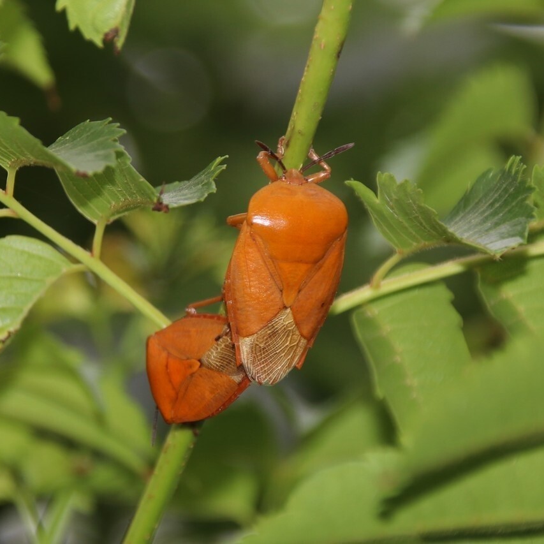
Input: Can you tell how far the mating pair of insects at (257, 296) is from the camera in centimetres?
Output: Roughly 15.2 cm.
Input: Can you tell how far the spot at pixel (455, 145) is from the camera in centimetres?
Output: Roughly 20.5 cm.
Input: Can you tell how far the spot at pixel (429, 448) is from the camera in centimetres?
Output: Roughly 10.9 cm.
